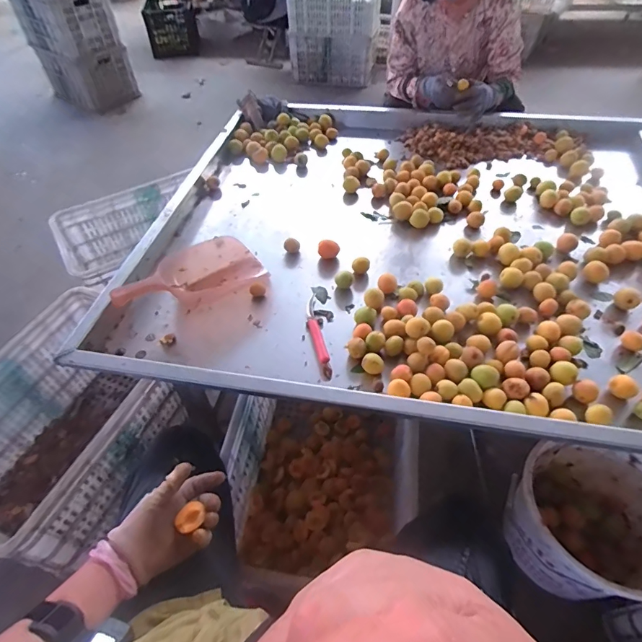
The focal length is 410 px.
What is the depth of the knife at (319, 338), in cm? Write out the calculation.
Edges: (309, 299), (329, 381)
True span across the line of sight: about 15.6 cm
Apparent span = sqrt((329 - 309)^2 + (381 - 299)^2) = 84 px
Depth = focal length * true span / apparent span = 410 * 15.6 / 84 = 76.1 cm
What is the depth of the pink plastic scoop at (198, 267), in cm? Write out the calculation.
Edges: (115, 307), (251, 252)
True span across the line of sight: about 30.4 cm
Apparent span = sqrt((251 - 115)^2 + (307 - 252)^2) = 147 px
Depth = focal length * true span / apparent span = 410 * 30.4 / 147 = 84.8 cm
